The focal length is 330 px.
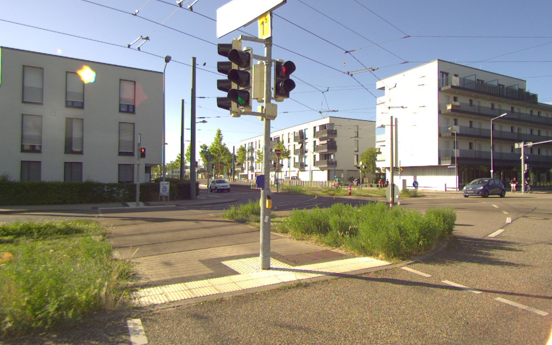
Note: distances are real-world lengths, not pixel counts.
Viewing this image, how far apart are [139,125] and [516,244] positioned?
900 inches

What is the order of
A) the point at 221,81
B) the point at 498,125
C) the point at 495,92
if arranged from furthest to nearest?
the point at 498,125
the point at 495,92
the point at 221,81

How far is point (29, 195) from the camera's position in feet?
56.0

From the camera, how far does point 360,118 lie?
68.8 meters

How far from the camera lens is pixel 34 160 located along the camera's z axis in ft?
67.3

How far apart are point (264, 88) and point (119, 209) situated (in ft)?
39.2

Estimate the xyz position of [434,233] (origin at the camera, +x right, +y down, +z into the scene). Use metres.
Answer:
(2.90, 1.07, 6.04)

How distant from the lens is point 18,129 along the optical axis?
20.0 m

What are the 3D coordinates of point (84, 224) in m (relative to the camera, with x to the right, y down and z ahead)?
(-5.02, 1.32, 8.54)

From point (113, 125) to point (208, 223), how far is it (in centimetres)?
1635

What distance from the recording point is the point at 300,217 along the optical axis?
801cm

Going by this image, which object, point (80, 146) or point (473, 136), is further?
point (473, 136)

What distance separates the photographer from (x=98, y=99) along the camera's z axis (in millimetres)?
22196

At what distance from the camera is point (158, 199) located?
66.8 feet

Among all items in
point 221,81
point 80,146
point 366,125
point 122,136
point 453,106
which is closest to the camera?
point 221,81

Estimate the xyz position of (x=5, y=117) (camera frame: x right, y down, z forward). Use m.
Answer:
(-16.41, -3.21, 19.61)

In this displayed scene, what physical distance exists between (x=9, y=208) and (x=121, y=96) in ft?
36.2

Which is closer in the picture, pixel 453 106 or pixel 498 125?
pixel 453 106

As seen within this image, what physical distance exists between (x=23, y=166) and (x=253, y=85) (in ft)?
70.2

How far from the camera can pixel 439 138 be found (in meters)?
42.9

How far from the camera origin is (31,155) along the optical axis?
20.3m

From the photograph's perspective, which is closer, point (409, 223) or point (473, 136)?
point (409, 223)

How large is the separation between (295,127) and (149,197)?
189 feet
